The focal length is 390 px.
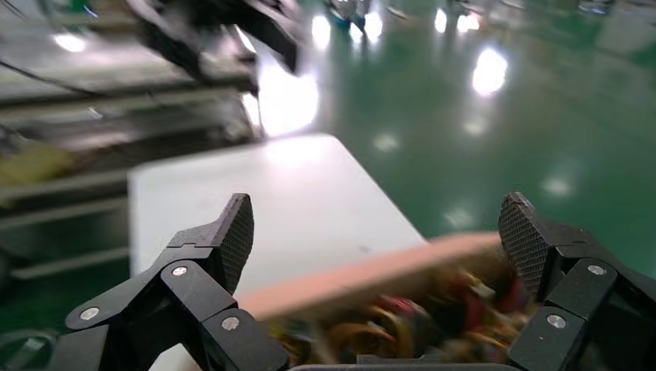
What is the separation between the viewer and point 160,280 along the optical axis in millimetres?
103

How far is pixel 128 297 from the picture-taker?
9.5cm

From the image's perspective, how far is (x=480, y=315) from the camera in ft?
1.263

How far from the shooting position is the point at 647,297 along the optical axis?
3.43 inches

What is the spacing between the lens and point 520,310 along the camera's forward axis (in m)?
0.386

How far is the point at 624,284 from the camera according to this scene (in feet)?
0.306

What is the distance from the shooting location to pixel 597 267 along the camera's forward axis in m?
0.095

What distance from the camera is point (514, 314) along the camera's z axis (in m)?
0.384
